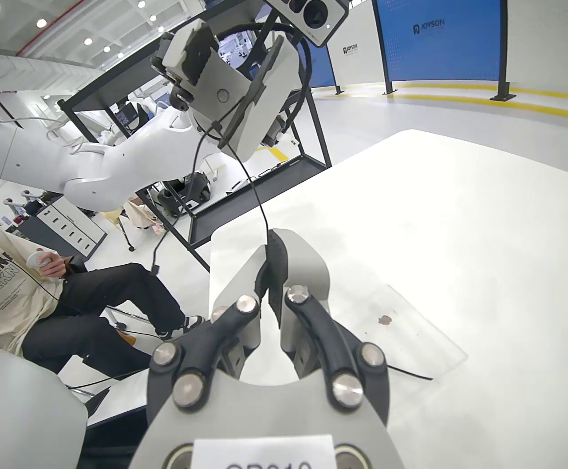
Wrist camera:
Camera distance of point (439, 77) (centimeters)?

About 174.3 centimeters

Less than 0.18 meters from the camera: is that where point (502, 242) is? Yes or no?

No

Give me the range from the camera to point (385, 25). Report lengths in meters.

About 1.816 meters

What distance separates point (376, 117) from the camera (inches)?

About 81.6 inches

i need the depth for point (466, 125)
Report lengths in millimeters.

About 1408 millimeters

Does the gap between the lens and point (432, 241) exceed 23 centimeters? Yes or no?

Yes

